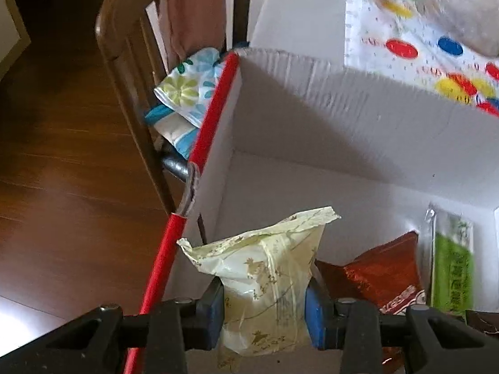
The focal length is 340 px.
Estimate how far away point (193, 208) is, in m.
0.163
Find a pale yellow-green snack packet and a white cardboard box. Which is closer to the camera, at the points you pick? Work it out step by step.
Pale yellow-green snack packet: at (261, 267), depth ≈ 13.0 cm
White cardboard box: at (308, 133), depth ≈ 25.7 cm
Depths: 13.0 < 25.7
Closer to the camera: pale yellow-green snack packet
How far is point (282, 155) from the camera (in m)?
0.283
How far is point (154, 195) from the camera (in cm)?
108.5
